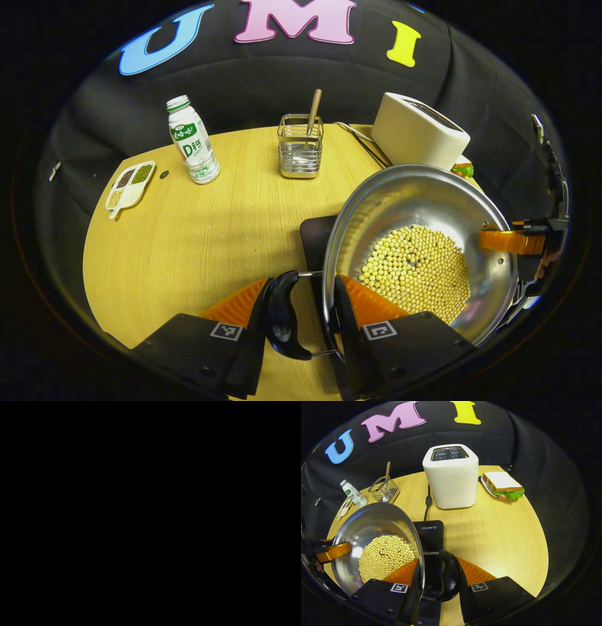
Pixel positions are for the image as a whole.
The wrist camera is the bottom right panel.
[request] Looking at this photo, is the spot at pixel (437, 507) or the spot at pixel (446, 482) farther from where the picture was taken?
[reply] The spot at pixel (437, 507).
[request] How far from the camera would you say the plate at (488, 488) is?
[reply] 12.3 inches.
[request] Length of the straight line joining the round wooden table at (503, 531) and the plate at (488, 488)?
[reply] 6.6 inches.
[request] What distance is the round wooden table at (503, 531) from the camera at?
[reply] 9.3 inches.
[request] Give me the range from the camera to the cooktop at (429, 531).
[reply] 8.3 inches.
